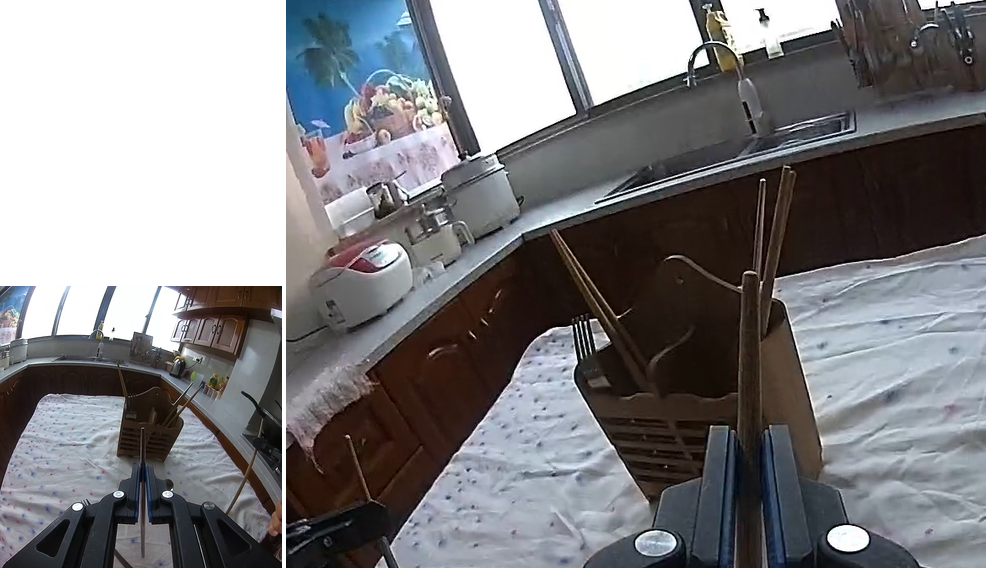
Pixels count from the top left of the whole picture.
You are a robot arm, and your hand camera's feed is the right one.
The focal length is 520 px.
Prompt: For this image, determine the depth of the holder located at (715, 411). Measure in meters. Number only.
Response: 0.32

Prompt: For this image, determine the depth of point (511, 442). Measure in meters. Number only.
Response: 0.60

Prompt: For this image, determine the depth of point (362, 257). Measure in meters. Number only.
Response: 1.40

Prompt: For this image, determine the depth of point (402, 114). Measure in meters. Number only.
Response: 2.14

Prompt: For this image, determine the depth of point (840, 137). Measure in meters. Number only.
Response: 1.25

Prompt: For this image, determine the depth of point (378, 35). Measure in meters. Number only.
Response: 2.02

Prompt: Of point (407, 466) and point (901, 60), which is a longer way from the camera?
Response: point (901, 60)

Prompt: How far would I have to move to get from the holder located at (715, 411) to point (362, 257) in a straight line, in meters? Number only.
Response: 1.40

